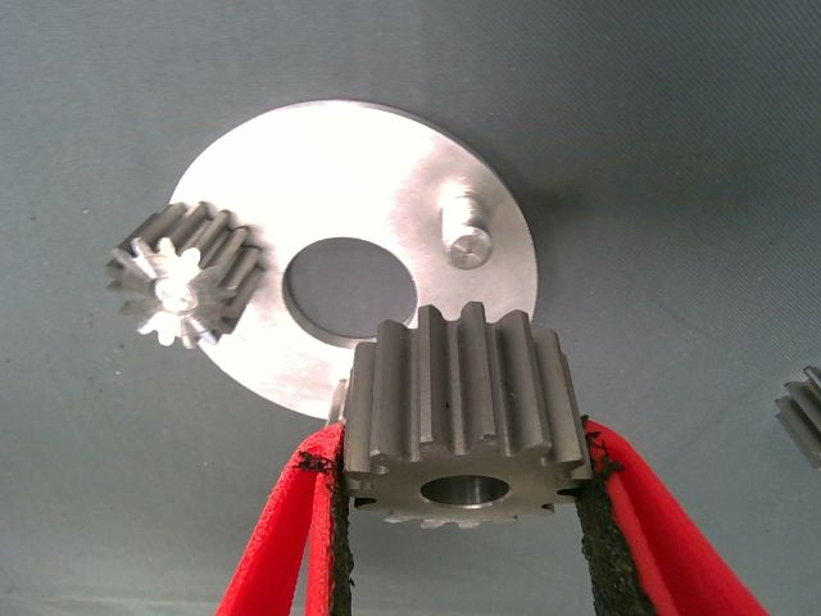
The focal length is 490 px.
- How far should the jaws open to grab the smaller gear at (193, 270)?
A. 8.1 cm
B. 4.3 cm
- B
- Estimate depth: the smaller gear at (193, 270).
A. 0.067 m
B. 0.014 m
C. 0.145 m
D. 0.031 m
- C
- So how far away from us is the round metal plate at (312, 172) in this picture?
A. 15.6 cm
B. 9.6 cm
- A
